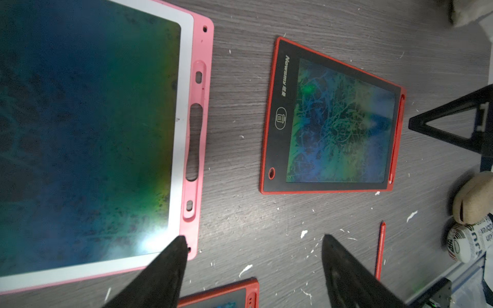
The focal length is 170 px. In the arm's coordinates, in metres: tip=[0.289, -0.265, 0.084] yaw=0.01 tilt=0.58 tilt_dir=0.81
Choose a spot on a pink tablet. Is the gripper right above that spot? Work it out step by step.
Pink tablet: pixel (202, 133)
Going straight down, the gripper lands at: (218, 205)
Error right in the image ~ -0.013 m
Error up in the image ~ 0.060 m
Image right, in the arm's axes = (cos(yaw), sin(yaw)) = (cos(0.01), sin(0.01)) = (1.000, 0.010)
Image up, in the arm's axes = (-sin(yaw), cos(yaw)) = (-0.010, 1.000)
Move = error right * image right + error up * image up = -0.013 * (1.000, 0.010) + 0.060 * (-0.010, 1.000) = (-0.014, 0.060) m
New position = tip + move = (0.289, -0.265) + (-0.014, 0.060) = (0.275, -0.205) m
Distance to move = sqrt((-0.014)**2 + 0.060**2) = 0.062 m
Lined up (within 0.02 m)? 0.062 >= 0.02, so no
